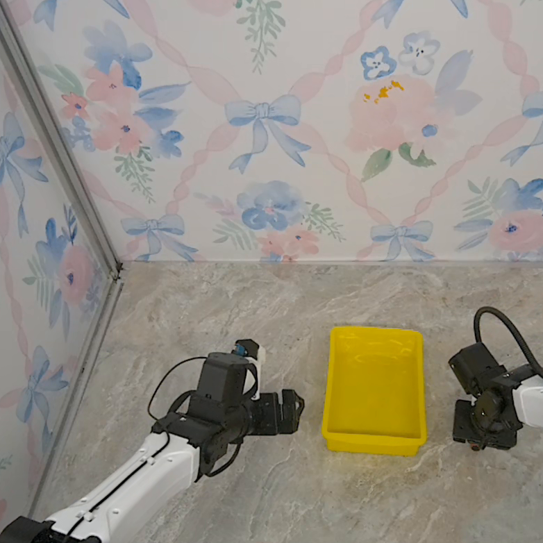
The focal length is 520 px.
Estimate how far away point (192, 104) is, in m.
0.958
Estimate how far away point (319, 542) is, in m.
0.840
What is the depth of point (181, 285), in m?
1.188
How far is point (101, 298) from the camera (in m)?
1.225
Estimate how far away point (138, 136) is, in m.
1.010
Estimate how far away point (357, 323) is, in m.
1.123
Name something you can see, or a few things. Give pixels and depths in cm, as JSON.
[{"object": "yellow plastic bin", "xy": [374, 406], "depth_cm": 99.4}]
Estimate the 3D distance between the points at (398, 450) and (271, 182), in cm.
60.2
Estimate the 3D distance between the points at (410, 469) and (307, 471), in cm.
18.2
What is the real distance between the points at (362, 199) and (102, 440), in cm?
70.7
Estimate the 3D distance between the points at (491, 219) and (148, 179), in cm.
75.2
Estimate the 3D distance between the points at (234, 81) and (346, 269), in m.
0.472
